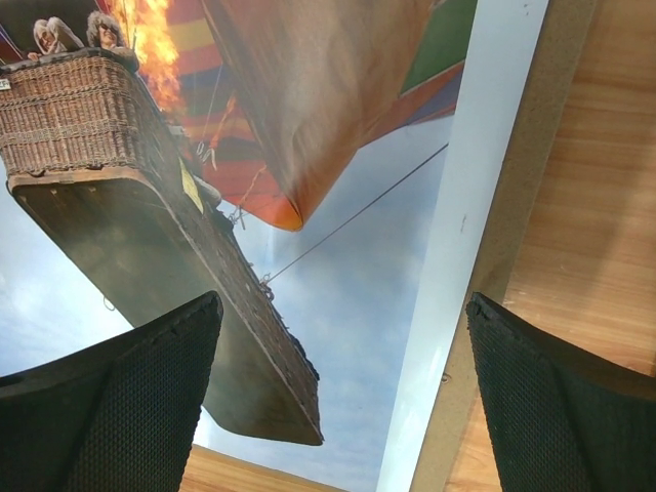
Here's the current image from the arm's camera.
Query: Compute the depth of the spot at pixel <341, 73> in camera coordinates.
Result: I'd estimate 0.129 metres.
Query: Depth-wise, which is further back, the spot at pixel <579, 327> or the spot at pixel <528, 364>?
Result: The spot at pixel <579, 327> is further.
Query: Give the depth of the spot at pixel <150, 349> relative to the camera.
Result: It's roughly 0.103 metres from the lens.
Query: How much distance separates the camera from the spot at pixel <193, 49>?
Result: Looks like 0.141 metres.
